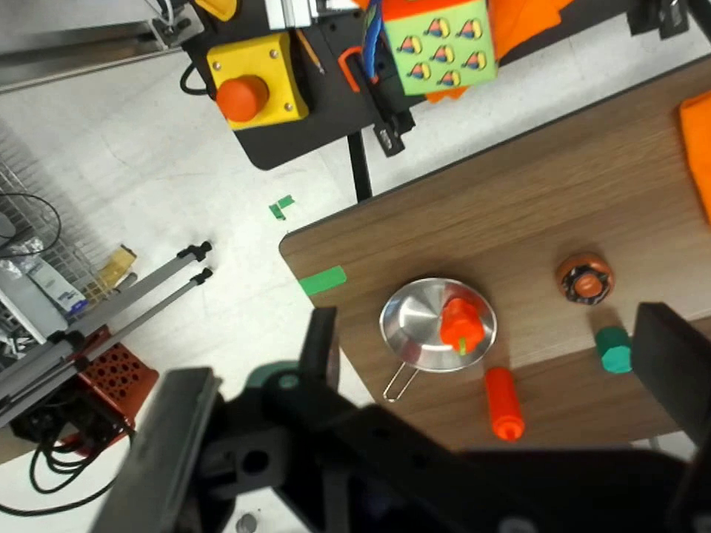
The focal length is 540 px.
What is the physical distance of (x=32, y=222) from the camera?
1.549 m

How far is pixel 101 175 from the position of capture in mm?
1513

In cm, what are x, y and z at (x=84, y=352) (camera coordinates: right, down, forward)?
(-60.3, 19.1, 125.8)

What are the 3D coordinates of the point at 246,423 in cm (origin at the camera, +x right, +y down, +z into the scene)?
(-2.2, 3.2, 11.1)

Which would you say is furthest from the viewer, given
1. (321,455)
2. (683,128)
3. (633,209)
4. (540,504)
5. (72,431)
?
(72,431)

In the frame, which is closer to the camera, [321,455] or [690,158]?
[321,455]

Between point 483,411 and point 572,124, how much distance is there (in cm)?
39.7

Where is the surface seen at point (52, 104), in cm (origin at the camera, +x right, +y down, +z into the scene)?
(-76.3, -40.9, 143.2)

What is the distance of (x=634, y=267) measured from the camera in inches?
23.10

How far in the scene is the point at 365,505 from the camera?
0.321 ft

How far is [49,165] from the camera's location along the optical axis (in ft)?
5.003

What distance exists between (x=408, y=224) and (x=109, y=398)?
136.8 centimetres

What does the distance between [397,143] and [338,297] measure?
23.4cm

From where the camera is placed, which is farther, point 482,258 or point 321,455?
point 482,258

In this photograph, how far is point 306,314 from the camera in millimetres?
1613

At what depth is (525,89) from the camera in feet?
3.937

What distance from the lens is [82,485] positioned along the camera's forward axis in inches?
81.04

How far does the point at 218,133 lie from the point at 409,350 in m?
0.926

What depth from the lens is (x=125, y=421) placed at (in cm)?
165.4

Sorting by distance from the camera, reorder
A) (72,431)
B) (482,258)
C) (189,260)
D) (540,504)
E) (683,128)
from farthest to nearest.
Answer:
1. (72,431)
2. (189,260)
3. (482,258)
4. (683,128)
5. (540,504)

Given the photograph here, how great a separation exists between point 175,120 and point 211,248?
0.360 meters

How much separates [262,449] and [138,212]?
1.563 meters

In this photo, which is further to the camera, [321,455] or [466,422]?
[466,422]
